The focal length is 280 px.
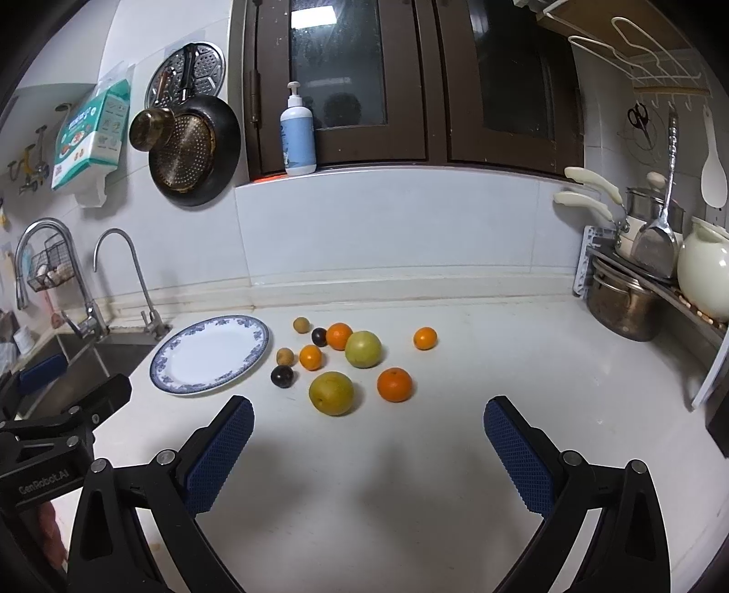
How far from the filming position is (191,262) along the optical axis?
51.7cm

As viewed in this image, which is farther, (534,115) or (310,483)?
(534,115)

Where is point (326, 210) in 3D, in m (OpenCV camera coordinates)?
(-0.075, -0.184, 0.473)

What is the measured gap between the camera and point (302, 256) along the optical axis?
1.691 feet

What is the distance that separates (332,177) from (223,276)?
303mm

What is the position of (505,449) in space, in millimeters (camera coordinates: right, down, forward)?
(49, 49, 84)

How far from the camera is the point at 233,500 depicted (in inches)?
7.79

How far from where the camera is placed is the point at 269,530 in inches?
6.88

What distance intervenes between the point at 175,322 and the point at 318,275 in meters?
0.347

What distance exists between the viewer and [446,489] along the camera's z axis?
209 millimetres

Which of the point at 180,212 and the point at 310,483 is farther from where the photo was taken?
the point at 180,212

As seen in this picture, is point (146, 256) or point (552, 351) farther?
point (146, 256)

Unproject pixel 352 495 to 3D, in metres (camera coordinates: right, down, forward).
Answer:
(-0.014, 0.160, 0.211)

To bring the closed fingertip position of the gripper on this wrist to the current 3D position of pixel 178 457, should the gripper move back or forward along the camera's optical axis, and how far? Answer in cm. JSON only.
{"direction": "back", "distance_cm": 6.6}

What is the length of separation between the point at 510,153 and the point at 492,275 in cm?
27.0

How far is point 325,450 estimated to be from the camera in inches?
10.10

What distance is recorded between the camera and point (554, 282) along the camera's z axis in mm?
515

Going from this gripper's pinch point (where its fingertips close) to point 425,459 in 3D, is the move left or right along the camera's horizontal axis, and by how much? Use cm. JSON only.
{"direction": "right", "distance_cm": 5.4}

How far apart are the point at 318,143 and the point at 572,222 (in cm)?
55.2

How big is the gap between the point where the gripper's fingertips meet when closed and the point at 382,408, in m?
0.190

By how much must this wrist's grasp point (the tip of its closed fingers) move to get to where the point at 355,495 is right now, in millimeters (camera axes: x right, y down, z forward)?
(-13, 124, 82)

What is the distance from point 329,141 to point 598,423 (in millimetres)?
632

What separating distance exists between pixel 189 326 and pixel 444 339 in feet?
1.533

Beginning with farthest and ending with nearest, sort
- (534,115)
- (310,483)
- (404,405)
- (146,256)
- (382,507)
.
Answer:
(146,256)
(534,115)
(404,405)
(310,483)
(382,507)

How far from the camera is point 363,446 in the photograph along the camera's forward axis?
0.261m

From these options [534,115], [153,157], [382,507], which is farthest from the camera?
[534,115]

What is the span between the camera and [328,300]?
0.541 m
